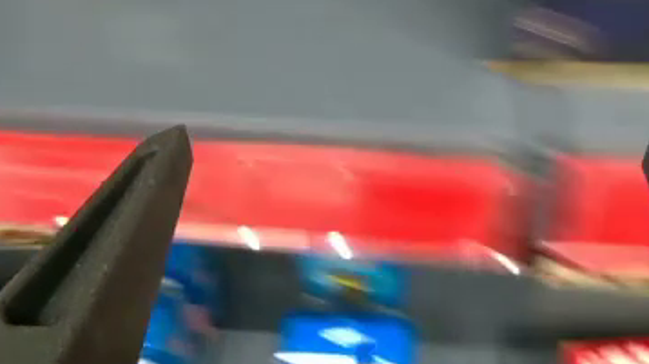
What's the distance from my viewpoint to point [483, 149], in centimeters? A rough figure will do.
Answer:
Maybe 22 centimeters.
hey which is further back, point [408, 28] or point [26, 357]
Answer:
Point [408, 28].
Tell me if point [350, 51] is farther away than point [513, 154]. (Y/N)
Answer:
Y
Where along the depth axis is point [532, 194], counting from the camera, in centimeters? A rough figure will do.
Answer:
Around 22 centimeters.
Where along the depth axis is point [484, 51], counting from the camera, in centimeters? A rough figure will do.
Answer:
Approximately 25 centimeters.
